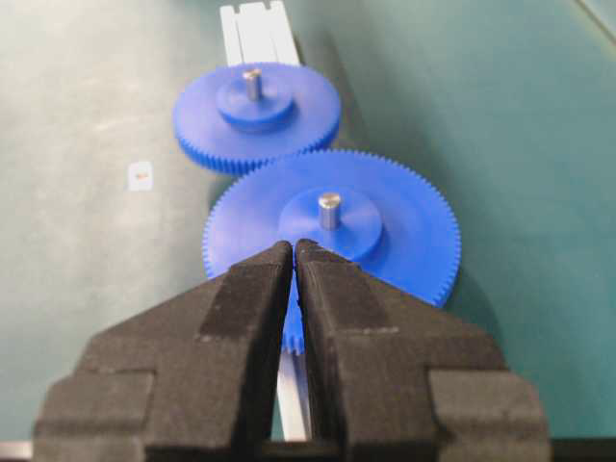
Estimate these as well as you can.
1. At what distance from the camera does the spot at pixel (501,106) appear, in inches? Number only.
20.4
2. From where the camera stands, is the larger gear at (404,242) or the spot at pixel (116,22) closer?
larger gear at (404,242)
